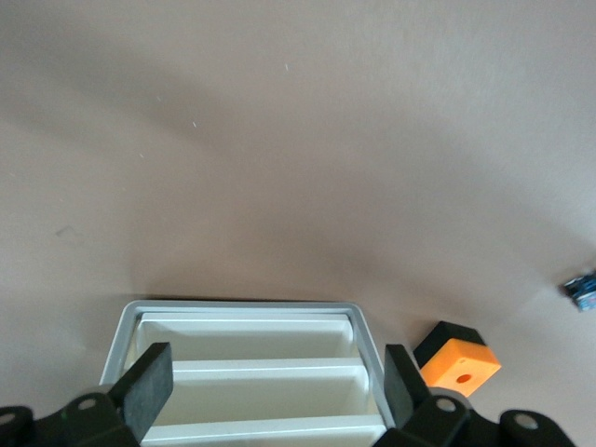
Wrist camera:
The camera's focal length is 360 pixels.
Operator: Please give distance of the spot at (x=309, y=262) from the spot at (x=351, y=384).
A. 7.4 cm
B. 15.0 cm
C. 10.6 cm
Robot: B
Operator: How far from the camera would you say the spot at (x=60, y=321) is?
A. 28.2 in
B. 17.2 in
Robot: B
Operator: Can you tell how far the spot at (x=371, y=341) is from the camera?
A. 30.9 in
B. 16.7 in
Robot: B
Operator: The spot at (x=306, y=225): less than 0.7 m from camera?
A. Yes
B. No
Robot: A
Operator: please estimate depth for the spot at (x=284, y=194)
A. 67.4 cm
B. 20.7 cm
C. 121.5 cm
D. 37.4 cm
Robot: D
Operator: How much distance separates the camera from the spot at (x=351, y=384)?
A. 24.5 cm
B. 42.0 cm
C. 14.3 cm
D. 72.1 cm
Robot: B
